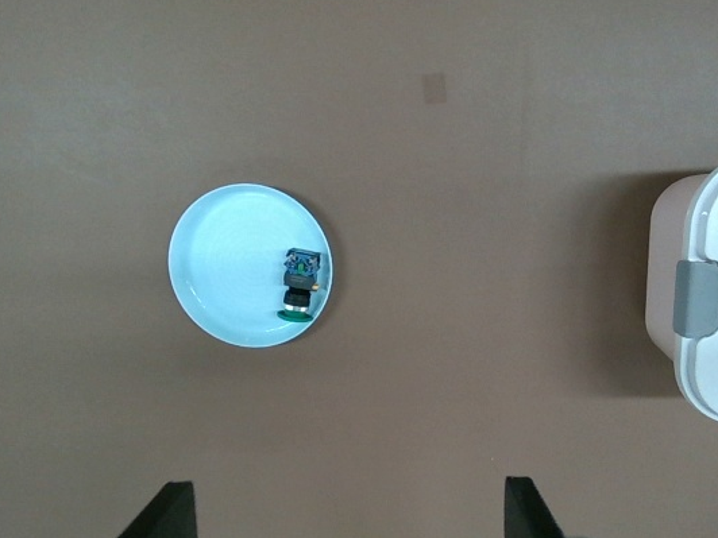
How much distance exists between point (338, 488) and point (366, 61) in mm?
502

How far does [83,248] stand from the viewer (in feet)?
2.050

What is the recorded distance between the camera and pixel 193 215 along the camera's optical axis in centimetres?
59.1

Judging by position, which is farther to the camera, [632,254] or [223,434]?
[223,434]

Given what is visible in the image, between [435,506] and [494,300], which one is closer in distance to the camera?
[494,300]

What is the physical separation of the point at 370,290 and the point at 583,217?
0.248 m

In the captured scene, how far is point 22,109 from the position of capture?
60.4cm

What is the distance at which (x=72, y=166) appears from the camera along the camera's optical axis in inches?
23.98

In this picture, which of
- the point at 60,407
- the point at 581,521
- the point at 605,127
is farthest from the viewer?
the point at 60,407

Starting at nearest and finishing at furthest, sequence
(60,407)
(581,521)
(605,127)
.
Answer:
(605,127) → (581,521) → (60,407)

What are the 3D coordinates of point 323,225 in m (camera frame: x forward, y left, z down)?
(0.591, 0.039, -0.048)

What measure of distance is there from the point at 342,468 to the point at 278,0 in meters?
0.536

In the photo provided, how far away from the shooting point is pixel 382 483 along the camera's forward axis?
63.7 cm

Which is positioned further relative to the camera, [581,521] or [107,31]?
[581,521]

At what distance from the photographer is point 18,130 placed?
608 mm

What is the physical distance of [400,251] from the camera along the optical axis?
586mm

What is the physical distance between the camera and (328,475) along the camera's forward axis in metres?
0.643

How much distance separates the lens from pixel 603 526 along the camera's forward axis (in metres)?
0.616

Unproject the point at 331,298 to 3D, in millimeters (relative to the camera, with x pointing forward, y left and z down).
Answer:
(604, 31, 34)

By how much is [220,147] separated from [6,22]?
0.262 m

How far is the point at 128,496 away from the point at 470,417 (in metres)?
0.451

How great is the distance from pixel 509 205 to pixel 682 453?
1.198 feet

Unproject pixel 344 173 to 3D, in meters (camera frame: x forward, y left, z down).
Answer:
(0.578, 0.015, -0.104)
